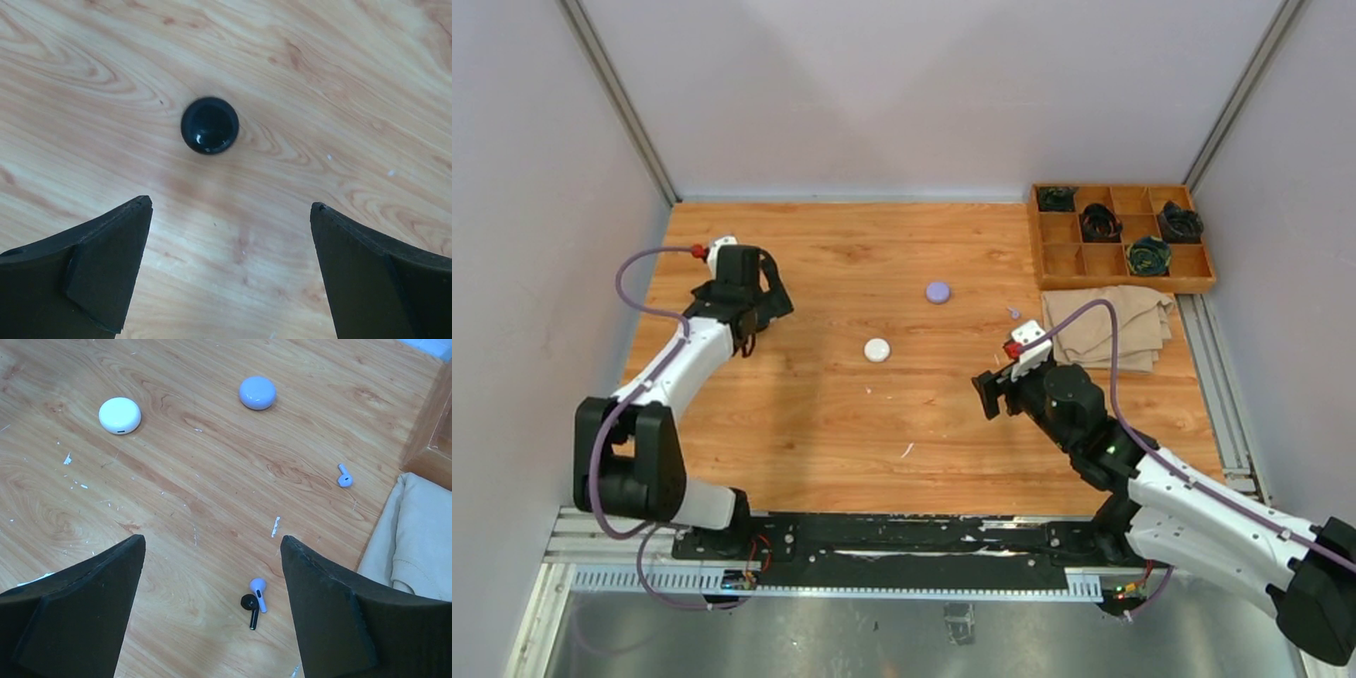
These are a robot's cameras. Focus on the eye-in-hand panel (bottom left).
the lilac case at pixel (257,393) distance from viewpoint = 14.1 in.
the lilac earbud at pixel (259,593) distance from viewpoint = 10.5 in.
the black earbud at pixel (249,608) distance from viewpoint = 10.5 in.
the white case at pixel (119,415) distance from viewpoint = 12.9 in.
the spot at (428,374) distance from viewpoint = 16.9 in.
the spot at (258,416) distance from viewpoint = 14.5 in.
